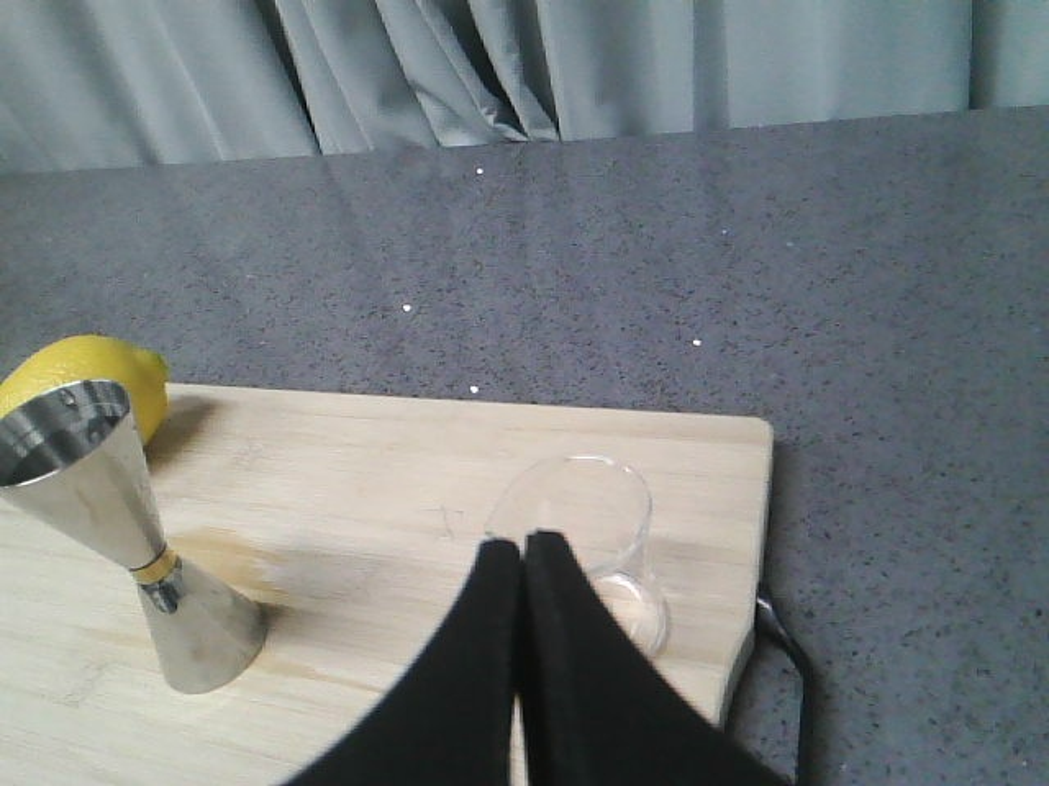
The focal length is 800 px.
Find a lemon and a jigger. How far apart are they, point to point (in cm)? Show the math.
Lemon: pixel (74, 359), depth: about 38.2 cm
Jigger: pixel (74, 474), depth: about 24.1 cm
Difference across the image: about 8.8 cm
Depth difference = 38.2 - 24.1 = 14.1 cm
Straight-line distance = sqrt(difference across the image^2 + depth difference^2) = sqrt(8.8^2 + 14.1^2) = 16.6 cm
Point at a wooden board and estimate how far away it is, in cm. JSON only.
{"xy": [340, 508], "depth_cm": 36.2}
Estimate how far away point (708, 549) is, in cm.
30.3
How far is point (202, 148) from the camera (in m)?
0.798
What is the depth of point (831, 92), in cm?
58.2
